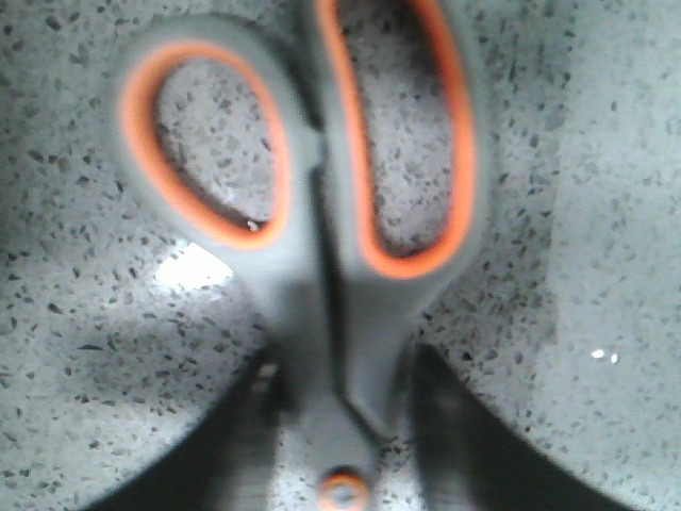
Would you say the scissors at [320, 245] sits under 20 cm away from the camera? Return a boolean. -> True
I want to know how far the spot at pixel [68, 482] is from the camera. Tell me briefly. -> About 13.4 cm.
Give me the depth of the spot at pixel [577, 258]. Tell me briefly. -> 12.5 cm from the camera.
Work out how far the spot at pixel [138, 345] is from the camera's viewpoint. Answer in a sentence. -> I'd say 12.8 cm.
